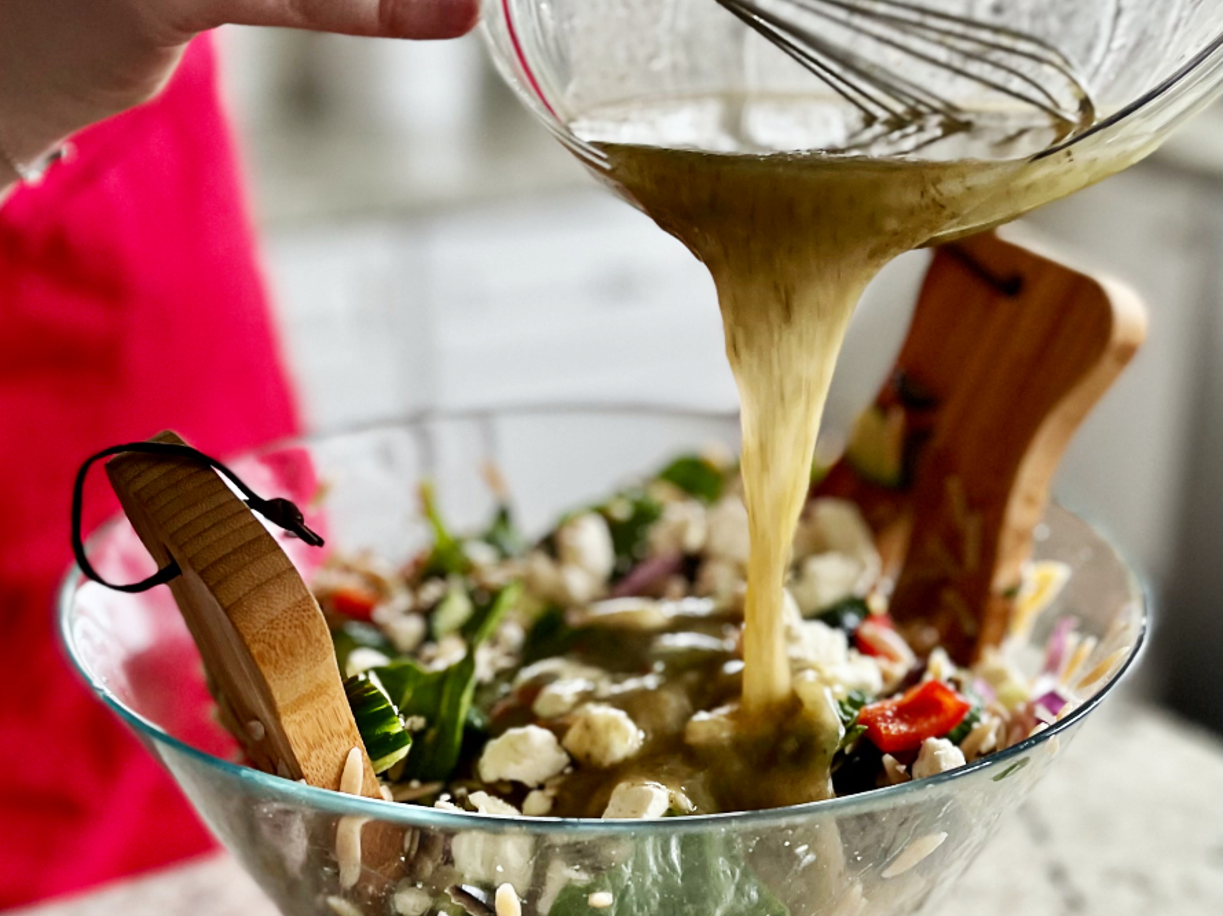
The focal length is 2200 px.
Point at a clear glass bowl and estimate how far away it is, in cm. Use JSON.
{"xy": [654, 872], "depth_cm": 48.2}
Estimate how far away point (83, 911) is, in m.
0.653
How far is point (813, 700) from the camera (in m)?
0.526
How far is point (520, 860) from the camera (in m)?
0.481
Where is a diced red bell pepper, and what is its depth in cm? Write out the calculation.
Location: (912, 717)
Edges: (866, 732), (967, 699)
Size in the image = sqrt((967 - 866)^2 + (732 - 699)^2) = 106 px
True size: about 2.6 cm
Depth = focal length * true size / size in the image = 2200 * 2.6 / 106 = 54.0 cm
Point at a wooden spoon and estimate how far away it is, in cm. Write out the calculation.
Location: (259, 641)
Edges: (156, 439), (391, 880)
Size in the image = sqrt((391 - 156)^2 + (880 - 439)^2) = 500 px
True size: about 11.5 cm
Depth = focal length * true size / size in the image = 2200 * 11.5 / 500 = 50.6 cm
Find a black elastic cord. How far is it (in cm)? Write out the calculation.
Location: (196, 457)
Edges: (72, 509), (300, 509)
Size in the image = 300 - 72 = 228 px
True size: about 5.3 cm
Depth = focal length * true size / size in the image = 2200 * 5.3 / 228 = 51.1 cm
